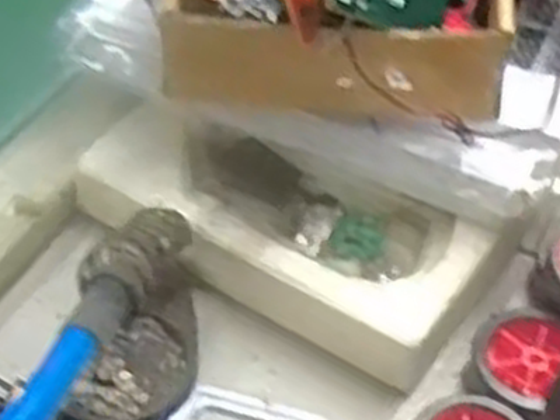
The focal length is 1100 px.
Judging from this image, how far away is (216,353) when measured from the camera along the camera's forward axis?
53.3 cm

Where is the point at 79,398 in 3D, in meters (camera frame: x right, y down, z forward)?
(-0.090, 0.084, 0.498)

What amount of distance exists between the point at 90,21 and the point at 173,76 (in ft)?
0.238

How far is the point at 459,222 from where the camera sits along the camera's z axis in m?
0.537

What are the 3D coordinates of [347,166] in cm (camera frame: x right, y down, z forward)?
(3.4, -2.2, 55.1)

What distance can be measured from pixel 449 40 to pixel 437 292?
0.116m

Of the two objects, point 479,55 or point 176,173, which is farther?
point 176,173

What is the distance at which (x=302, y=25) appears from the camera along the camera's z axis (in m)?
0.475

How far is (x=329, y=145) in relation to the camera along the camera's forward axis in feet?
1.787

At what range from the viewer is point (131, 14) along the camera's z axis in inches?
22.72

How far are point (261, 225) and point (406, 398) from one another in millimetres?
112

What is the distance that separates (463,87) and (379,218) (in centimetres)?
8.9

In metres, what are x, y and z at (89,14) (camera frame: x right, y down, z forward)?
(-0.097, -0.099, 0.569)

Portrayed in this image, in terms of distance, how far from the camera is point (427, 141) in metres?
0.521

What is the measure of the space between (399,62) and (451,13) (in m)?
0.057

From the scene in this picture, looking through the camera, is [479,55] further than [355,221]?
No

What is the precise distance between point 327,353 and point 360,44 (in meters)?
0.149

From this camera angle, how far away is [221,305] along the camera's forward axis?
0.552 m

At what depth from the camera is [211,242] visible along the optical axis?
531mm

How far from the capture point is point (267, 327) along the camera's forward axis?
0.544 meters
